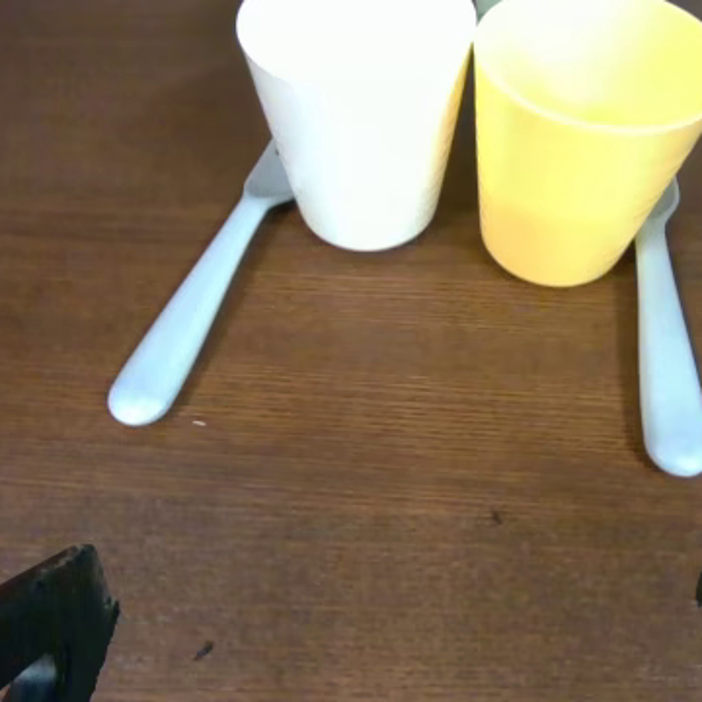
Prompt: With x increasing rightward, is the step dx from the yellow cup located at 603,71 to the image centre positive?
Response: no

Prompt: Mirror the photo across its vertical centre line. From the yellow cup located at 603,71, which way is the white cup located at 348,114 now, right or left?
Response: right

